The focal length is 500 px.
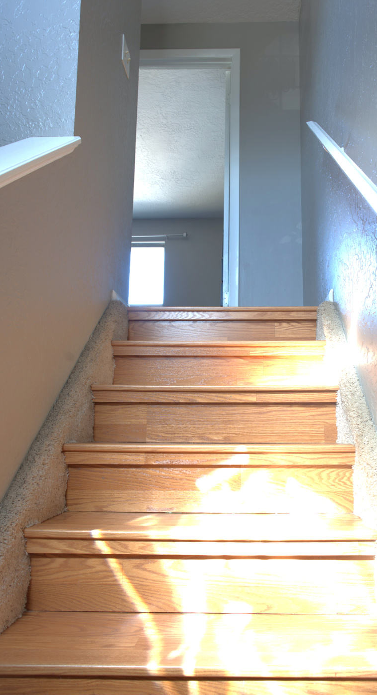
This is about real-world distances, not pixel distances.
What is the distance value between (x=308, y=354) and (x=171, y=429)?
1.88 feet

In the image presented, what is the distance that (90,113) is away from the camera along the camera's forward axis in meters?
1.68

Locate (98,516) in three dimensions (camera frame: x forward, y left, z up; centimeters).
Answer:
(122, 22, -41)

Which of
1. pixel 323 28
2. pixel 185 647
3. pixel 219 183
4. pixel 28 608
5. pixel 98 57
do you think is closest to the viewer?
pixel 185 647

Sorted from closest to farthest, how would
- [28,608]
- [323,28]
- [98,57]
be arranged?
[28,608]
[98,57]
[323,28]

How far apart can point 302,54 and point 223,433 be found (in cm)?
273

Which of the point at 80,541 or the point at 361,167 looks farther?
the point at 361,167

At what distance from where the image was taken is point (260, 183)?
3.27m

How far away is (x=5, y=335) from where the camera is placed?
43.1 inches

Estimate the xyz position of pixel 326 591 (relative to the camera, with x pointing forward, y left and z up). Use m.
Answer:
(1.04, -0.29, -0.51)

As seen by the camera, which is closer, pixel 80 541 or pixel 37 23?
pixel 80 541

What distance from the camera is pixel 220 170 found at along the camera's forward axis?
19.1 ft

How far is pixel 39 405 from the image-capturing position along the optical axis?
1293 mm

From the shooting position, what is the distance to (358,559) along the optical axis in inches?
41.1

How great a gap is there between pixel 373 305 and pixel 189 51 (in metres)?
2.82

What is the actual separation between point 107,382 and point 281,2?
9.64ft

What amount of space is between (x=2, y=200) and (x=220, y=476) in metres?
0.84

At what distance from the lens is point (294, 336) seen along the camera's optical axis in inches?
81.6

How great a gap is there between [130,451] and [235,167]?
2509mm

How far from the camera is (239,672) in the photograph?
809 mm

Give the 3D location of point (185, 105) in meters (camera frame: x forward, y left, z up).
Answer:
(4.56, 0.03, 2.20)

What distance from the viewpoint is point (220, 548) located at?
3.43 feet
